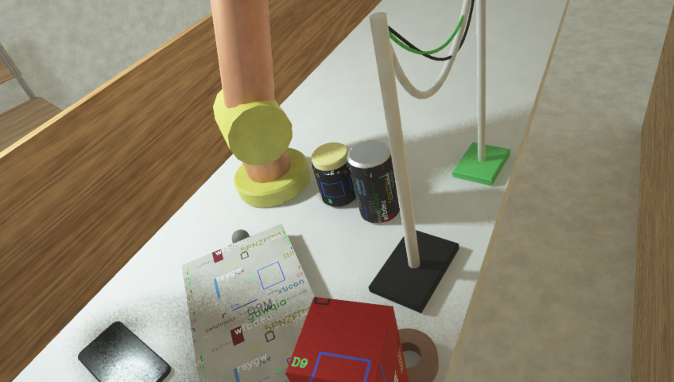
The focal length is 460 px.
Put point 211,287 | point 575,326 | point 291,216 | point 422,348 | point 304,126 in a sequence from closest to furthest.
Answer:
point 422,348 < point 211,287 < point 291,216 < point 304,126 < point 575,326

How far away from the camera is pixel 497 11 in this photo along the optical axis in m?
1.253

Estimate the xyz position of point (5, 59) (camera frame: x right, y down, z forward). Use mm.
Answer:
(-1459, -580, 2019)

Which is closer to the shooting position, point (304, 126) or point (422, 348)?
point (422, 348)

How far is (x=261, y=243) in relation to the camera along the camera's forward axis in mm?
715

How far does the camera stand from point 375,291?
2.046 feet

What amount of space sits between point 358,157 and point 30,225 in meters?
0.596

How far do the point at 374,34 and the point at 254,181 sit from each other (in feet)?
1.508

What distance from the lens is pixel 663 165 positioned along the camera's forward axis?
119.7cm

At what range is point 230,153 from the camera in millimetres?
1236

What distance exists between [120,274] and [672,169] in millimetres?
1197

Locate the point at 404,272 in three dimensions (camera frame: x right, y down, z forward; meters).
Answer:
(0.092, 0.112, 0.630)

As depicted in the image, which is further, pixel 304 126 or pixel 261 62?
pixel 304 126

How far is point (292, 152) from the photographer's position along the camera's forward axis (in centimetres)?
87.4

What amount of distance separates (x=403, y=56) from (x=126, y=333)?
0.878 metres

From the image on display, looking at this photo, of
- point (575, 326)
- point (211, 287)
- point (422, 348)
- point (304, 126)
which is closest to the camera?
point (422, 348)

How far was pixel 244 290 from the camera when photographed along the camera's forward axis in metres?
0.651

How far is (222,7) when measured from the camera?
2.108ft

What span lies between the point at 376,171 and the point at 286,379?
0.986ft

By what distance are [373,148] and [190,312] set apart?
35.0 cm

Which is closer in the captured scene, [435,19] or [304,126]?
[304,126]

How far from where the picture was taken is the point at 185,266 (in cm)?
71.2

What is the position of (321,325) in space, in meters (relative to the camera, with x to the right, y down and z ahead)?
(-0.012, 0.108, 0.366)
